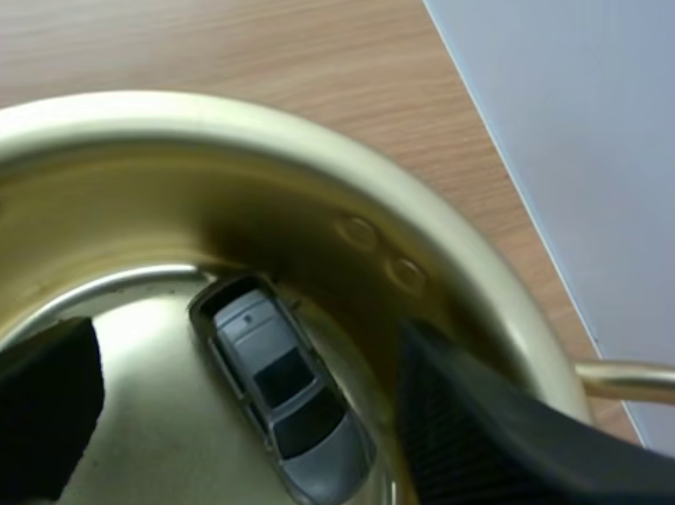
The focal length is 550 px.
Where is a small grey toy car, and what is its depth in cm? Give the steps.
Position in the image: (286, 389)
Endpoints: (245, 412), (324, 366)
Size in the image = sqrt((324 - 245)^2 + (412 - 366)^2) = 91 px
Real size ≈ 2.3 cm
Depth = focal length * real size / size in the image = 550 * 2.3 / 91 = 13.9 cm
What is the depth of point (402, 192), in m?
0.104
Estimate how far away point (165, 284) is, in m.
0.161
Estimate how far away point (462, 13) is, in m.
0.202
